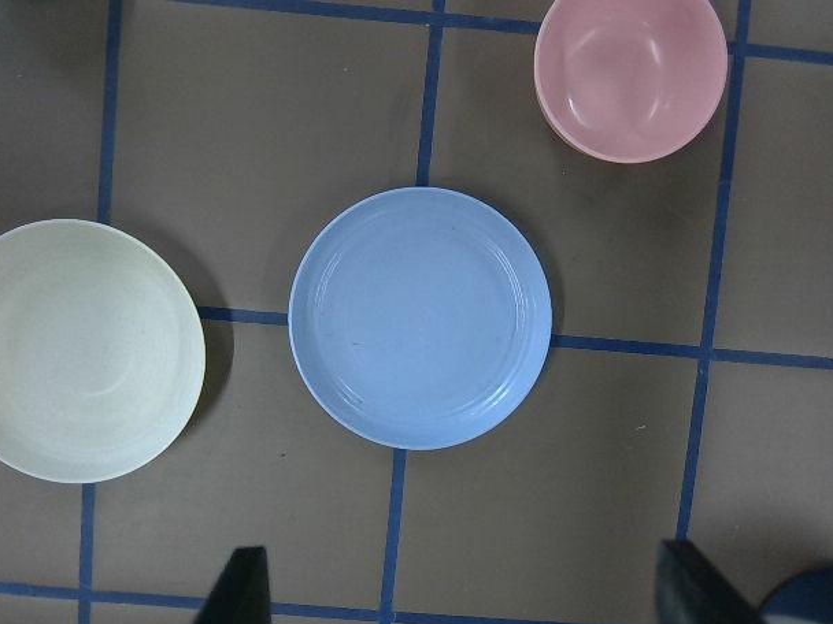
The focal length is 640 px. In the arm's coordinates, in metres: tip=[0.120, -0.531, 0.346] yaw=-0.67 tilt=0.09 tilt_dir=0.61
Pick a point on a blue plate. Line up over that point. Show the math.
Blue plate: pixel (422, 304)
Where the gripper would land: (416, 391)
Error right in the image ~ 0.007 m
Error up in the image ~ 0.070 m
Image right, in the arm's axes = (cos(yaw), sin(yaw)) = (cos(-0.67), sin(-0.67)) = (0.784, -0.621)
Image up, in the arm's axes = (-sin(yaw), cos(yaw)) = (0.621, 0.784)
Move = error right * image right + error up * image up = 0.007 * (0.784, -0.621) + 0.070 * (0.621, 0.784) = (0.049, 0.051) m
New position = tip + move = (0.120, -0.531) + (0.049, 0.051) = (0.169, -0.480) m
Length of the move = sqrt(0.049**2 + 0.051**2) = 0.071 m
Lined up already (within 0.02 m)? 0.071 >= 0.02, so no
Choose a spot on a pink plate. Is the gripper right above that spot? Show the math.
Pink plate: pixel (632, 71)
Where the gripper would land: (416, 391)
Error right in the image ~ 0.171 m
Error up in the image ~ 0.244 m
Image right, in the arm's axes = (cos(yaw), sin(yaw)) = (cos(-0.67), sin(-0.67)) = (0.784, -0.621)
Image up, in the arm's axes = (-sin(yaw), cos(yaw)) = (0.621, 0.784)
Move = error right * image right + error up * image up = 0.171 * (0.784, -0.621) + 0.244 * (0.621, 0.784) = (0.286, 0.085) m
New position = tip + move = (0.120, -0.531) + (0.286, 0.085) = (0.406, -0.446) m
Length of the move = sqrt(0.286**2 + 0.085**2) = 0.298 m
Lined up (within 0.02 m)? 0.298 >= 0.02, so no
